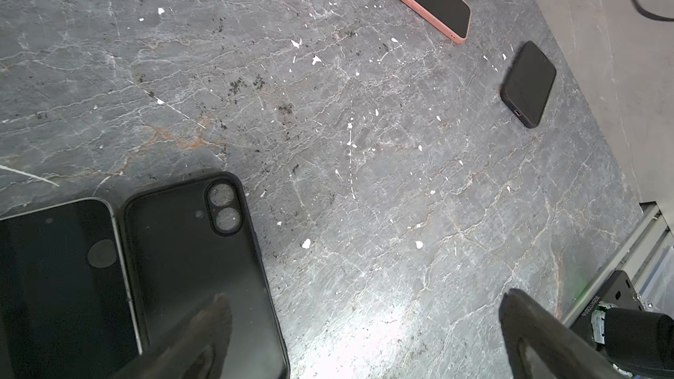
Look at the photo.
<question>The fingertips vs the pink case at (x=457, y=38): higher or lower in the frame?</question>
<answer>lower</answer>
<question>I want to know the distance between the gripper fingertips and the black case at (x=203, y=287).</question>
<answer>15 centimetres</answer>
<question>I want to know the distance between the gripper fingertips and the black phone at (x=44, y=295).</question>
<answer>20 centimetres</answer>
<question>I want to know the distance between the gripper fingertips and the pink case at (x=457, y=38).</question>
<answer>38 centimetres</answer>
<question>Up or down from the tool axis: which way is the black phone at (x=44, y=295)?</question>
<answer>down</answer>
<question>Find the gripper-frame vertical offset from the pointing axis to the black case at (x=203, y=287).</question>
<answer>7 centimetres down</answer>
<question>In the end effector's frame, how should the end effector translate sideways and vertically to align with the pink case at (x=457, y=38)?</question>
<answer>13 centimetres right / 5 centimetres up</answer>
